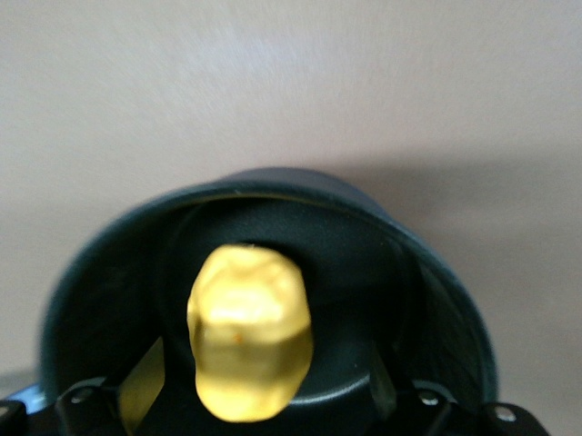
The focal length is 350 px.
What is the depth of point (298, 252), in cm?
19.7
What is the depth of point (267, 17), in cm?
17.3
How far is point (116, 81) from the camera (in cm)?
18.6
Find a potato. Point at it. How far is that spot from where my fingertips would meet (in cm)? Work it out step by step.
Where the fingertips would meet: at (270, 347), depth: about 16.4 cm
Potato: at (251, 331), depth: about 15.3 cm
Forward = object depth - fingertip depth = 15.3 - 16.4 = -1.1 cm
Right of the fingertips: about -0.7 cm
Down from the fingertips: about -1.1 cm
Total distance = sqrt(forward^2 + right^2 + down^2) = sqrt((-1.1)^2 + (-0.7)^2 + (-1.1)^2) = 1.7 cm
